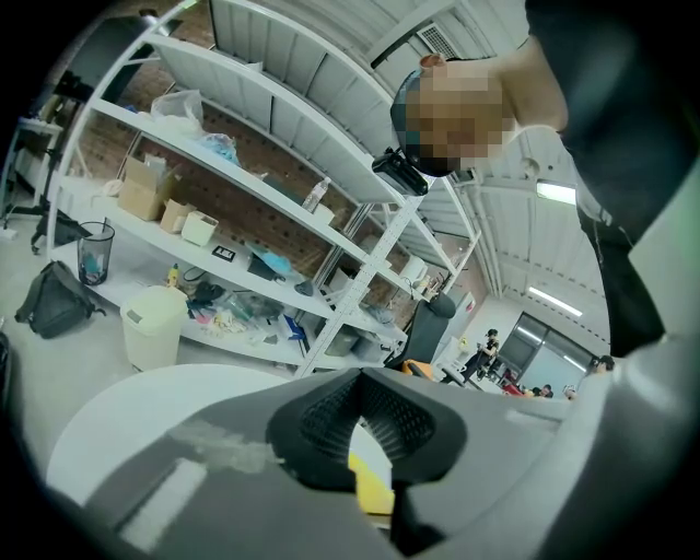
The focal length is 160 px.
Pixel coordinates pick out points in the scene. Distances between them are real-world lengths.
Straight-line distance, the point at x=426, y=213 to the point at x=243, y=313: 190.2 cm.
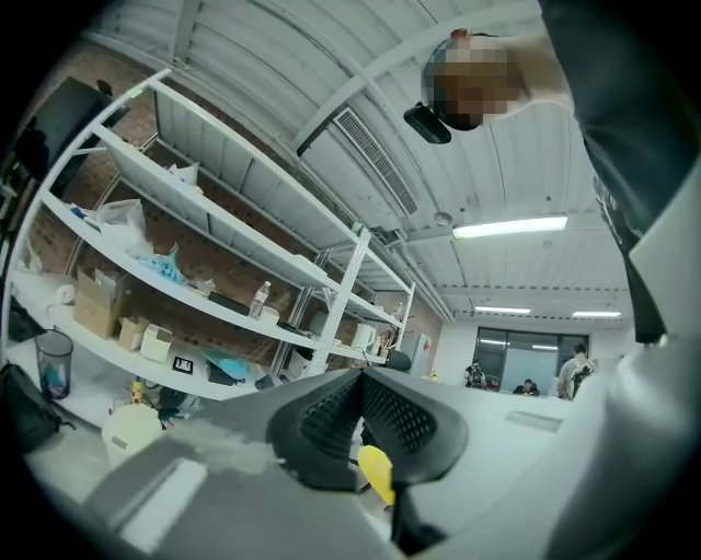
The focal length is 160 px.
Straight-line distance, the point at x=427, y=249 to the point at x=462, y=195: 112.7 cm.
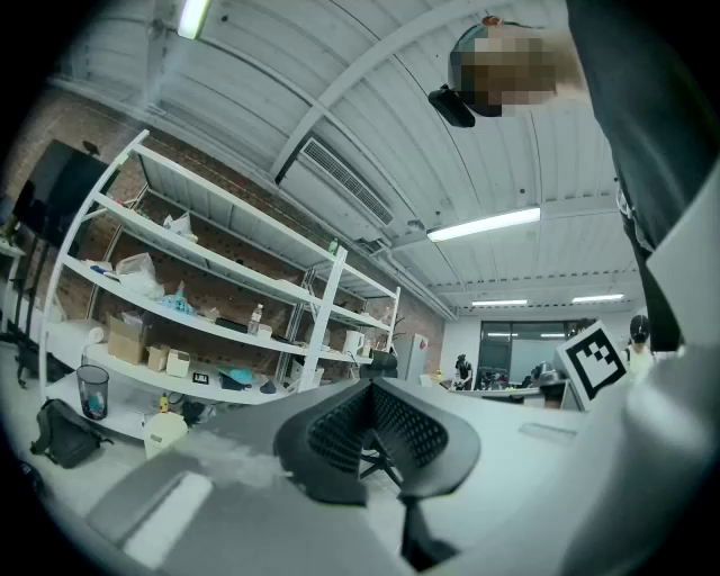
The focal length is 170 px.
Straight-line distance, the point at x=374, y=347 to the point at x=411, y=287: 161.9 cm.
